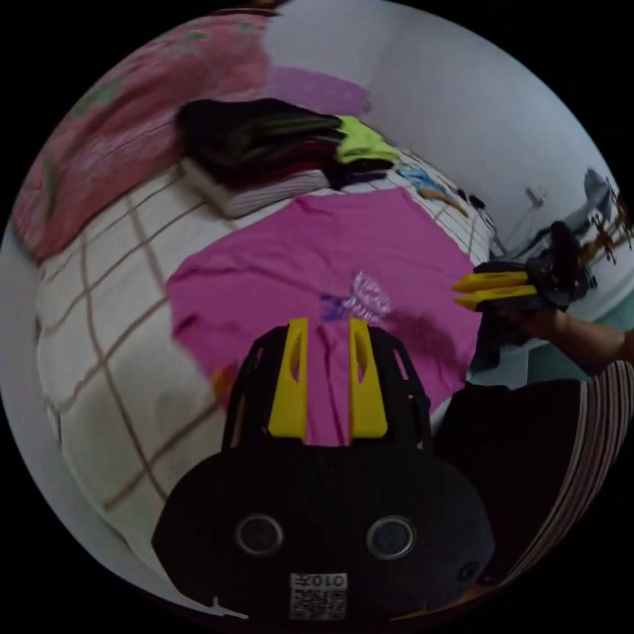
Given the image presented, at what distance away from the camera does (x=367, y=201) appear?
1.578 ft

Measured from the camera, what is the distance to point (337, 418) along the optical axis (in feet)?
0.835

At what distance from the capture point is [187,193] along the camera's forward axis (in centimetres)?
34.7

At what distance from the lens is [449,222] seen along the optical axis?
0.649 m

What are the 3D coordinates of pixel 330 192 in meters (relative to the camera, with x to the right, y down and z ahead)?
(0.033, -0.387, 0.468)

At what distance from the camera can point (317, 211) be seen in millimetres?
383

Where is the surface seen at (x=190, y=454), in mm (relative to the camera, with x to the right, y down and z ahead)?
(-179, 182, 179)

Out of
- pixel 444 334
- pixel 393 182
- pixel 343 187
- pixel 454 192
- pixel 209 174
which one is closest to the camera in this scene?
pixel 209 174

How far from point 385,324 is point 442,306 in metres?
0.207

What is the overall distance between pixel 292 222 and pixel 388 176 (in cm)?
67.9

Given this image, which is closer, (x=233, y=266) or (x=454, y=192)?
(x=233, y=266)

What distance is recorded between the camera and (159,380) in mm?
205

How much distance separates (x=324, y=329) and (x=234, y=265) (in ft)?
0.623

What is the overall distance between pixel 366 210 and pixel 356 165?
159 mm

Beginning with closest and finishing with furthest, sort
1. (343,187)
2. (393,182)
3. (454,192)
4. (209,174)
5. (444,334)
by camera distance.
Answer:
(209,174)
(444,334)
(343,187)
(393,182)
(454,192)

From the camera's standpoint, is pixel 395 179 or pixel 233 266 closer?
pixel 233 266

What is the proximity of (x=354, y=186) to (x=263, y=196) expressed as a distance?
0.356 meters

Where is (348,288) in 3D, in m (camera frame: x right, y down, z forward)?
(0.054, -0.065, 0.339)

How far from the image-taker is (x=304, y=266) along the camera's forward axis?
32.8 centimetres

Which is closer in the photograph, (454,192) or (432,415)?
(432,415)

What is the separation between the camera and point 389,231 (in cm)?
45.3

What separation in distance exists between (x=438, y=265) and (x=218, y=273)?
1.860 feet

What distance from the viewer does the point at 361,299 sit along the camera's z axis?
0.337m
